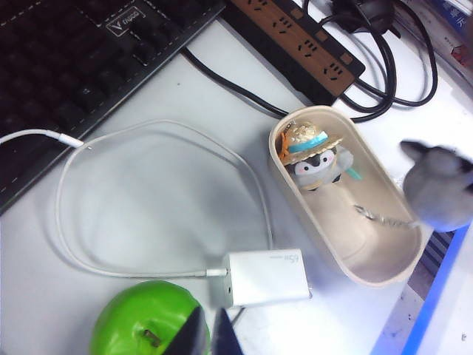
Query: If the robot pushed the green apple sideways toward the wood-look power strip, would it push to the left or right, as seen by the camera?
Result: right
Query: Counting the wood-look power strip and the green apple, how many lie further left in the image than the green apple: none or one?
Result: none
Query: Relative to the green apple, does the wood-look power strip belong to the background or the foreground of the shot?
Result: the background
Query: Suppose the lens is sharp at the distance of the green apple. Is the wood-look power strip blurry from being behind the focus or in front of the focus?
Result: behind the focus
